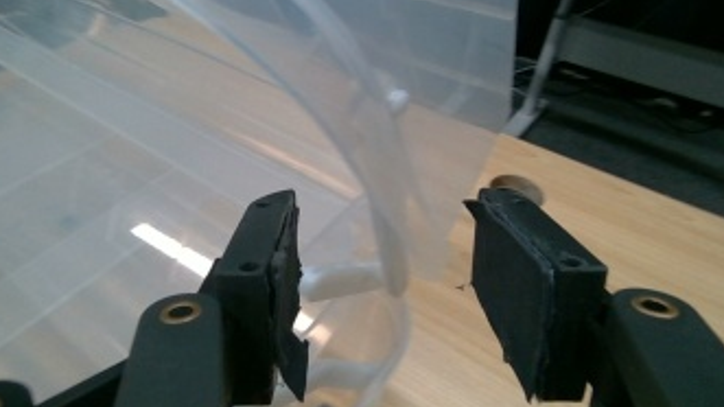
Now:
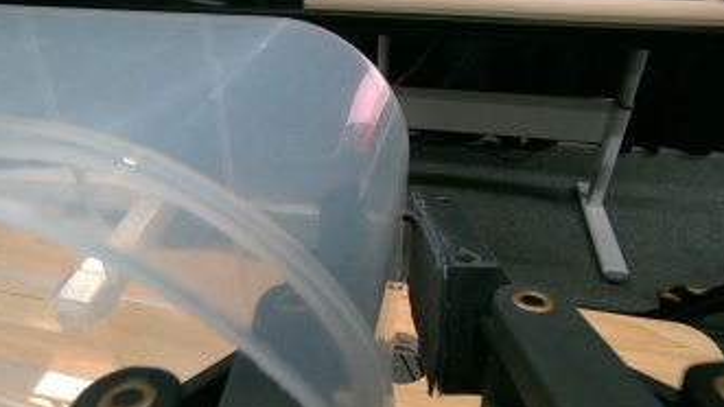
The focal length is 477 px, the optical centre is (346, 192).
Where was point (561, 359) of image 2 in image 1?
on the gripper
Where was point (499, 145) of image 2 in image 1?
[674, 111]
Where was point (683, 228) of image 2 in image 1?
out of view
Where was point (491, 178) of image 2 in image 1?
[651, 141]
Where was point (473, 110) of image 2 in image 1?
[659, 60]
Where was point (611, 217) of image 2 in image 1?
out of view
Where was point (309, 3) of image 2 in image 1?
out of view
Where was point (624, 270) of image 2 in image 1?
out of view
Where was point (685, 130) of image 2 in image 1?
out of view
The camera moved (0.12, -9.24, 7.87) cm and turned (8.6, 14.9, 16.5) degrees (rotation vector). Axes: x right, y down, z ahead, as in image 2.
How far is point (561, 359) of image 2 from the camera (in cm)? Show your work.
In image 1: it moves with the camera, so can't triangulate
Depth ~ 5.8 cm
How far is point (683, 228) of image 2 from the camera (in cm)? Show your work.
In image 1: out of view, so can't triangulate
Depth ~ 158.2 cm
